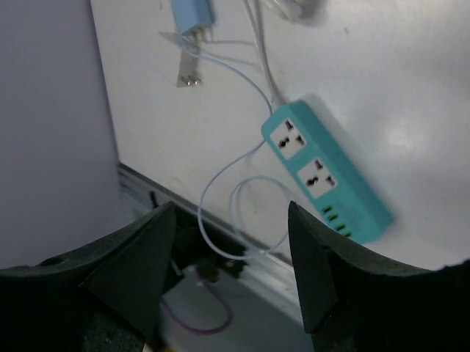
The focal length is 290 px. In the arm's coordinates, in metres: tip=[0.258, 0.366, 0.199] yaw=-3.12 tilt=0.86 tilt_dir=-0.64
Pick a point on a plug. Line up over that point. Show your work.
Plug: at (192, 14)
Going straight down, the gripper lands at: (368, 140)
Error right in the image ≈ -0.212 m
Error up in the image ≈ 0.123 m
Image right, in the arm's axes = (cos(yaw), sin(yaw)) = (cos(-3.12), sin(-3.12)) = (-1.000, -0.022)
Image up, in the arm's axes = (-sin(yaw), cos(yaw)) = (0.022, -1.000)
Move = error right · image right + error up · image up = -0.212 · (-1.000, -0.022) + 0.123 · (0.022, -1.000) = (0.215, -0.118) m
Goal = tip + move = (0.258, 0.366) + (0.215, -0.118) = (0.473, 0.248) m
Distance to move = √(0.215² + (-0.118)²) = 0.245 m
Lined up already (within 0.02 m)? 0.245 ≥ 0.02, so no
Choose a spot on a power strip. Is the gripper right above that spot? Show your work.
Power strip: at (330, 181)
Going straight down, the gripper lands at: (368, 140)
Error right in the image ≈ -0.019 m
Error up in the image ≈ -0.039 m
Image right, in the arm's axes = (cos(yaw), sin(yaw)) = (cos(-3.12), sin(-3.12)) = (-1.000, -0.022)
Image up, in the arm's axes = (-sin(yaw), cos(yaw)) = (0.022, -1.000)
Move = error right · image right + error up · image up = -0.019 · (-1.000, -0.022) + (-0.039) · (0.022, -1.000) = (0.018, 0.039) m
Goal = tip + move = (0.258, 0.366) + (0.018, 0.039) = (0.276, 0.405) m
Distance to move = √(0.018² + 0.039²) = 0.043 m
Lined up (within 0.02 m)? 0.043 ≥ 0.02, so no
